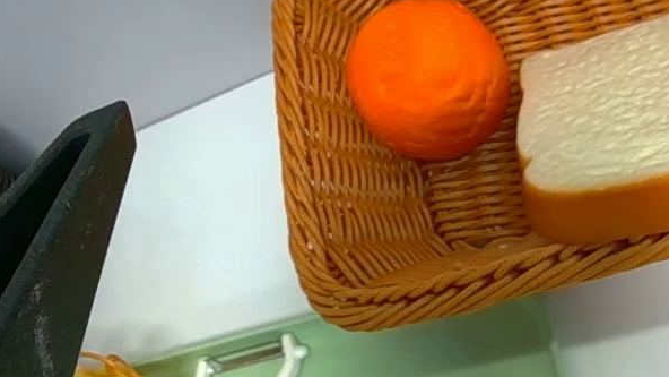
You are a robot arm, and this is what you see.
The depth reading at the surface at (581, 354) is 0.336 metres.
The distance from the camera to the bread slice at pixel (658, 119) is 0.251 metres.
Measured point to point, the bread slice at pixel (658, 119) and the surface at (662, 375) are 0.126 metres apart.
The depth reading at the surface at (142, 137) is 0.525 metres.
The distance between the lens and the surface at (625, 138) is 0.252 metres.
